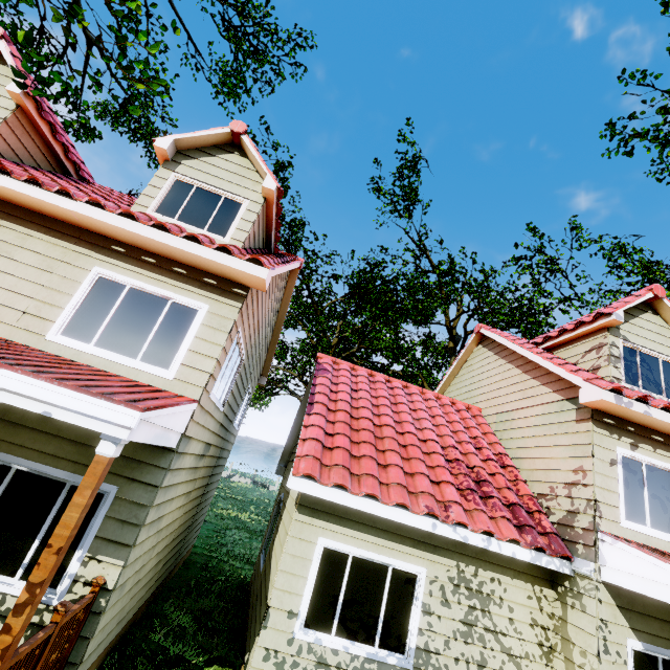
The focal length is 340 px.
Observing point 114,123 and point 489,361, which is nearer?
point 489,361

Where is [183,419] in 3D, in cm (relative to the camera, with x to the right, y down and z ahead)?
(-218, 121, 483)

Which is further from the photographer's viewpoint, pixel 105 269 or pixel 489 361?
pixel 489 361

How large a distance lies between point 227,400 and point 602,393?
25.2ft

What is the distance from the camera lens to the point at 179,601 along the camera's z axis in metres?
7.46

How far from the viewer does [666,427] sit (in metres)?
6.53

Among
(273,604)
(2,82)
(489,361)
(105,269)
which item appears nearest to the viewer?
(273,604)

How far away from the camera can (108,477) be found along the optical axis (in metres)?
4.70

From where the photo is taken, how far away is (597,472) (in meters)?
6.21

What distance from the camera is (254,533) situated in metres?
17.0

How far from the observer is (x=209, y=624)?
7066mm

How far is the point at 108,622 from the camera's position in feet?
15.0

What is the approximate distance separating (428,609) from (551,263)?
1935 cm

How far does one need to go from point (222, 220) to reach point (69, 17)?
598 cm

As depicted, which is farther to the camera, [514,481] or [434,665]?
[514,481]

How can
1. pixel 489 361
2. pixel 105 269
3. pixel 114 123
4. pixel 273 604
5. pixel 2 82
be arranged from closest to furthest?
1. pixel 273 604
2. pixel 105 269
3. pixel 2 82
4. pixel 489 361
5. pixel 114 123

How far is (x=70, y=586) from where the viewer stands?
166 inches

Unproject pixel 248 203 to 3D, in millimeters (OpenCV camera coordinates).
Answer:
(-1739, -2646, 6746)

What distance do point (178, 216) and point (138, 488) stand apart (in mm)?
4735

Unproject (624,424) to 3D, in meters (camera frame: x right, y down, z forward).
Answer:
(5.77, 1.78, 6.68)

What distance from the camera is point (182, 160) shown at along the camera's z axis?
679cm

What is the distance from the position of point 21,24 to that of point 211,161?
1986cm

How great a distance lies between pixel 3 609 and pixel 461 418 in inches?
367
